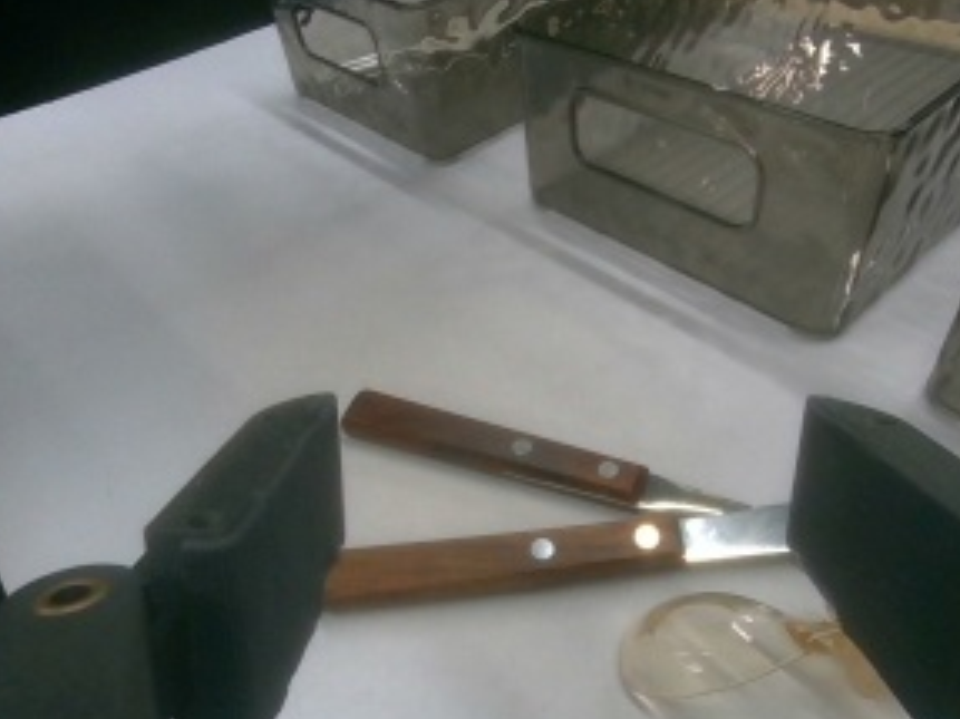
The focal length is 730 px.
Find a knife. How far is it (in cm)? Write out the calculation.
Pixel: (530, 560)
Opposite edges: (553, 528), (560, 582)
Apparent span = sqrt((560 - 553)^2 + (582 - 528)^2) = 54 px
Actual span: about 1.4 cm
Depth = focal length * actual span / apparent span = 730 * 1.4 / 54 = 18.9 cm
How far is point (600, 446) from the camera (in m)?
0.23
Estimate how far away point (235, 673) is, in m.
0.07
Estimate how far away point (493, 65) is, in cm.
35.1
